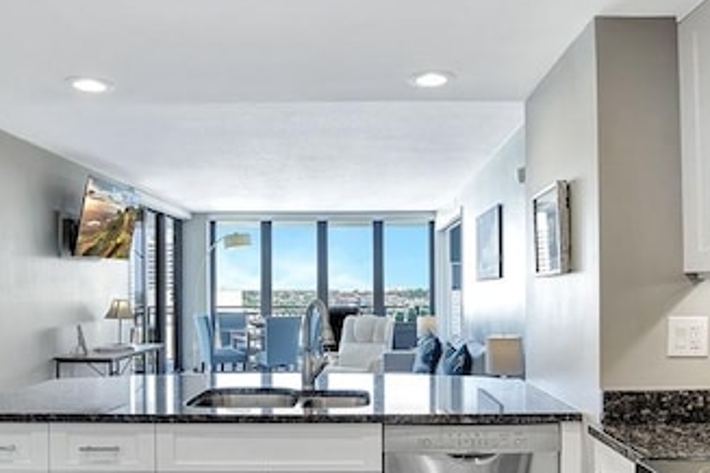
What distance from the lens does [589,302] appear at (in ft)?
7.54

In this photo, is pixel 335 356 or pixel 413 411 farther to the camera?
pixel 335 356

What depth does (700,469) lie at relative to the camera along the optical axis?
159 centimetres

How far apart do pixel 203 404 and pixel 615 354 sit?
5.10 feet

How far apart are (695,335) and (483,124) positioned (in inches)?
111

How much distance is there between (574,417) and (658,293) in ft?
1.62

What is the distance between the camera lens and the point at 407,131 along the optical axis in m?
5.06

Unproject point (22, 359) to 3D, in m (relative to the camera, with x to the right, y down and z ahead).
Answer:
(-2.45, 0.92, 5.14)

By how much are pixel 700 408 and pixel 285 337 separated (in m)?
7.37

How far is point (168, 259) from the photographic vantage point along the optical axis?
9623mm

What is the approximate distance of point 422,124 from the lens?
15.9 ft

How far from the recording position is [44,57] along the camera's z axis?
2675 millimetres

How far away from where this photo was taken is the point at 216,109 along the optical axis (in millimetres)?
4508

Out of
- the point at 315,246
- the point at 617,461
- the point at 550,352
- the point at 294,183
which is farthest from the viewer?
the point at 315,246

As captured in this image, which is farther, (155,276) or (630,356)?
(155,276)

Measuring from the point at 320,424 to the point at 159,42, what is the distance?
4.72 feet

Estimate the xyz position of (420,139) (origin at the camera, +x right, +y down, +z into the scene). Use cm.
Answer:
(49, -71, 534)

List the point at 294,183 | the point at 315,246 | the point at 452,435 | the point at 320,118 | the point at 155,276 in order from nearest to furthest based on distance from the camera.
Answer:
the point at 452,435, the point at 320,118, the point at 294,183, the point at 155,276, the point at 315,246

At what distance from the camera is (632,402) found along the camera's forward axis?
2170 mm

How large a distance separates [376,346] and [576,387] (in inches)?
237

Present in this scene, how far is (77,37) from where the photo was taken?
8.13 feet

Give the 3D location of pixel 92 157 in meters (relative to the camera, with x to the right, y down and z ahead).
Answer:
(-2.20, -0.65, 5.96)

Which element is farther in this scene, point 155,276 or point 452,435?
point 155,276
